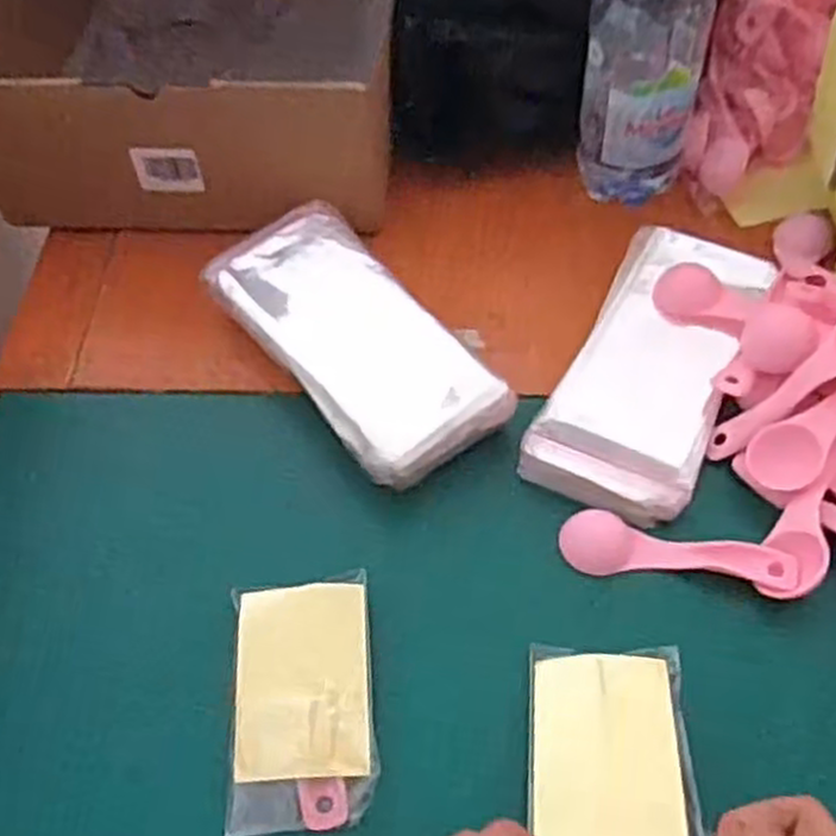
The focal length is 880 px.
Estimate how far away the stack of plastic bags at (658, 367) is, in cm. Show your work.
Edges: (695, 236), (593, 506)
Physical span ~ 16.2 cm
Span in the image = sqrt((695 - 593)**2 + (506 - 236)**2) = 289 px
Depth = focal length * physical span / span in the image = 880 * 16.2 / 289 = 49.3 cm
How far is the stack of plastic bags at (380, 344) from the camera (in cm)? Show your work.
Edges: (264, 227), (459, 454)
Physical span ~ 16.8 cm
Span in the image = sqrt((459 - 264)**2 + (454 - 227)**2) = 299 px
Depth = focal length * physical span / span in the image = 880 * 16.8 / 299 = 49.4 cm
